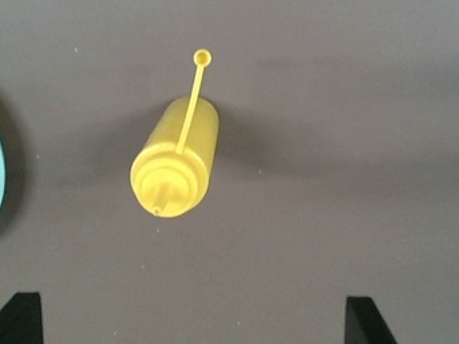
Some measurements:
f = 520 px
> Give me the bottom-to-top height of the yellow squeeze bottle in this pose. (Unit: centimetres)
~16.5 cm
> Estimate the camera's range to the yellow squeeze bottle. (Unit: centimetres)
~30.1 cm
